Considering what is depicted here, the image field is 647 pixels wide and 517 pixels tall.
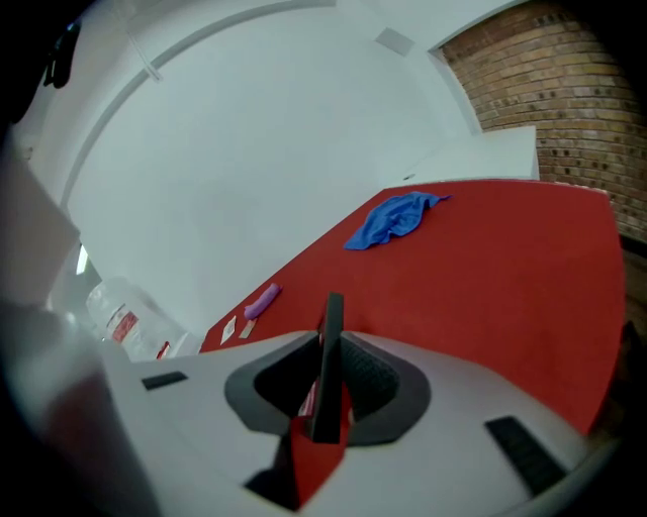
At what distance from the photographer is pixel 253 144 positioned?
0.517 m

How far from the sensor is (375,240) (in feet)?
1.189

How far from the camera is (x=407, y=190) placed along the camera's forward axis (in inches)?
20.85

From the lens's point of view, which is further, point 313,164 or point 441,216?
point 313,164

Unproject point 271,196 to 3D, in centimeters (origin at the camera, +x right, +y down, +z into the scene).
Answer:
(-23.5, -25.7, 60.0)

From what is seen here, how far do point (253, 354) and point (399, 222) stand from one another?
0.394 metres

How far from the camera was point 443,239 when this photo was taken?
242 millimetres

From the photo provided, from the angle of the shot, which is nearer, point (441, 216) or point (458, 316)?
point (458, 316)

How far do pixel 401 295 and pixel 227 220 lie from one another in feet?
2.231

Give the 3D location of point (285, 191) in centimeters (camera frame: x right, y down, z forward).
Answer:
(-17.7, -28.1, 60.9)

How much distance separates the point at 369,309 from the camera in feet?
0.771

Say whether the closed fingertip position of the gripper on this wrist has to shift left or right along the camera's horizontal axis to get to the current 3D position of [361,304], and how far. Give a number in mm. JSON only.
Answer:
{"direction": "right", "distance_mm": 66}

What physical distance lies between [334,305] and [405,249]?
226 mm

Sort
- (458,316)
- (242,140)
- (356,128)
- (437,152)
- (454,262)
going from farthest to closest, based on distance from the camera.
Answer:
1. (437,152)
2. (356,128)
3. (242,140)
4. (454,262)
5. (458,316)

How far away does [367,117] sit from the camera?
596 millimetres

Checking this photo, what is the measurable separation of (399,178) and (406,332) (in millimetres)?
790

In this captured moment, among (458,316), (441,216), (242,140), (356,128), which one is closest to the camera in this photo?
(458,316)

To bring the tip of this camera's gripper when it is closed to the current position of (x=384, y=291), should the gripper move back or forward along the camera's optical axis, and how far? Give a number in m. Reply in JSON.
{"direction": "forward", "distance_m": 0.138}

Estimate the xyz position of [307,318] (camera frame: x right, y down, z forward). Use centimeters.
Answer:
(-4.1, 13.0, 30.8)

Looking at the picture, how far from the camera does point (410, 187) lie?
0.532 m

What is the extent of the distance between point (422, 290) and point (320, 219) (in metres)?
0.556

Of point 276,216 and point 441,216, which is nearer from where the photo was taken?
point 441,216

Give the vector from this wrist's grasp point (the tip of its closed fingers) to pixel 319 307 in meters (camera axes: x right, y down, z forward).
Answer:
(-0.008, 0.054, 0.208)

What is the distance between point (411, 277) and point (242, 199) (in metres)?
0.660

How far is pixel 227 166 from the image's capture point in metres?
0.514

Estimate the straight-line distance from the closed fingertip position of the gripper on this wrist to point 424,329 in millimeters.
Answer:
139

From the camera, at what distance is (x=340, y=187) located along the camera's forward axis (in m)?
0.665
